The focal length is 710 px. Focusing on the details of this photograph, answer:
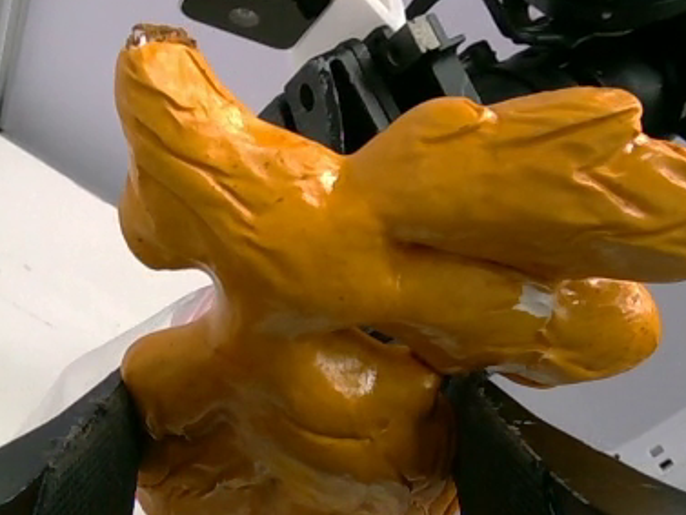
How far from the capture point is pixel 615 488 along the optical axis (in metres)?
0.085

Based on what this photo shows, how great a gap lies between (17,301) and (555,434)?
2.006 feet

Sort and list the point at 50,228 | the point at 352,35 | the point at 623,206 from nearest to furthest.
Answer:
the point at 623,206 < the point at 352,35 < the point at 50,228

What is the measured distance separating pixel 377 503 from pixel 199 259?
0.176 feet

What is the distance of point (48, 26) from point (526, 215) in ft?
2.829

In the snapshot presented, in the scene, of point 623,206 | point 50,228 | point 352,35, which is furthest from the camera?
point 50,228

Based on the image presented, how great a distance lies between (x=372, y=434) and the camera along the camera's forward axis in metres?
0.119

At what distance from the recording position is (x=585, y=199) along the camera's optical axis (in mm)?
107

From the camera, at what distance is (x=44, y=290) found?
2.146 feet

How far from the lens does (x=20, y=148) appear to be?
2.933ft

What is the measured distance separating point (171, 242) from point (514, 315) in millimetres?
56

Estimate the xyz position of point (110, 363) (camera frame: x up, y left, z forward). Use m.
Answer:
(-0.093, 0.205, 0.611)

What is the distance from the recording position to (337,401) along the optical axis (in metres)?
0.117

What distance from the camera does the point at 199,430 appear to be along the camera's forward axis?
0.428ft

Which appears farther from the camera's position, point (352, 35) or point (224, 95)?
point (352, 35)

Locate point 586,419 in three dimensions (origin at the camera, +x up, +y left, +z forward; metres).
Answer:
(-0.181, -0.270, 0.793)

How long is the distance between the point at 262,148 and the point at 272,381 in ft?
0.124

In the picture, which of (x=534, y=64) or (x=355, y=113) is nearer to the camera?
(x=355, y=113)

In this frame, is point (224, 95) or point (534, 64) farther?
point (534, 64)

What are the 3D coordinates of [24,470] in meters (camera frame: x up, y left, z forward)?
(-0.028, 0.041, 0.089)

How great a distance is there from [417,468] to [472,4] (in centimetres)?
63.2

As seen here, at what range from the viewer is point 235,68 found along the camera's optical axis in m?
0.781

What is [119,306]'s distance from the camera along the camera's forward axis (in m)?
0.680
